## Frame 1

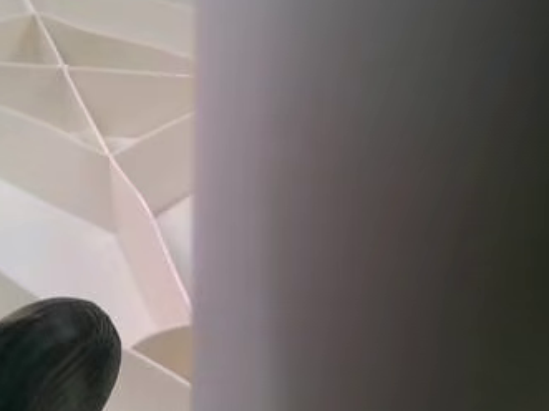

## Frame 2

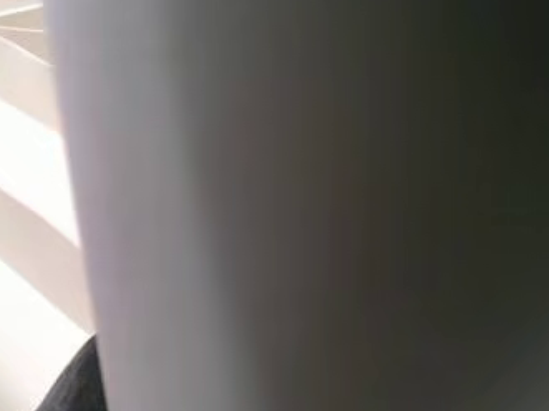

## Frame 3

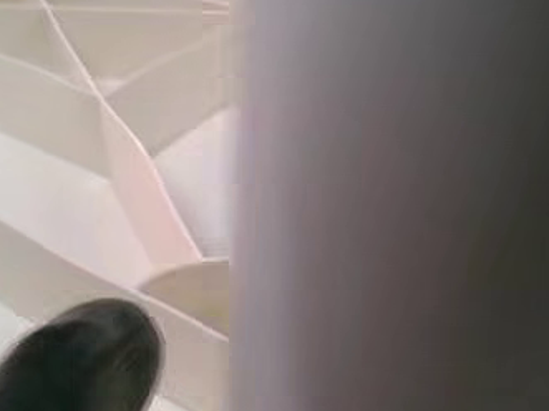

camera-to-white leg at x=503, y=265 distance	6.1 cm
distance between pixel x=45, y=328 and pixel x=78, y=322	0.4 cm
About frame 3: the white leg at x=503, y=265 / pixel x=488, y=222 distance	0.4 cm
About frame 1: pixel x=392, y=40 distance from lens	6.2 cm
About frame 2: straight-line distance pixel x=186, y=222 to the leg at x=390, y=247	1.6 cm
